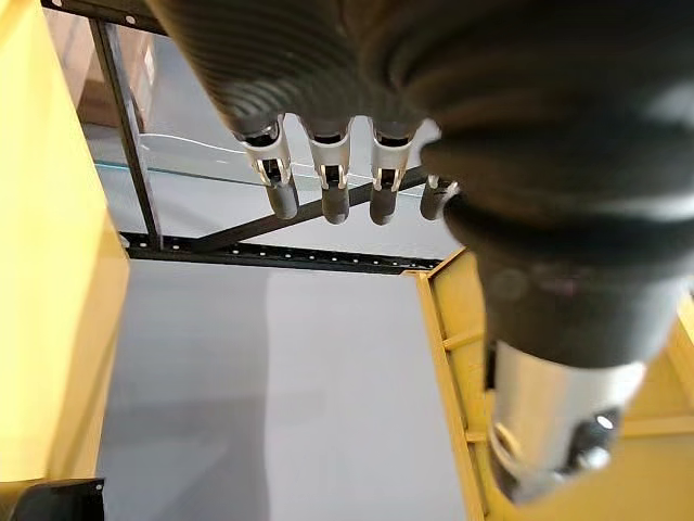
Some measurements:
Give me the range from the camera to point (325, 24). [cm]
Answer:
6.5 centimeters.
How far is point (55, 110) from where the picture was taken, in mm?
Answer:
317 millimeters.
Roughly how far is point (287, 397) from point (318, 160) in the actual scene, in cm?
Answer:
80.0 centimeters.
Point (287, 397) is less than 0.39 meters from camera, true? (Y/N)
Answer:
N.
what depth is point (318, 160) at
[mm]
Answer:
150 millimeters.
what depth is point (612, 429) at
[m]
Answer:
0.058 meters.
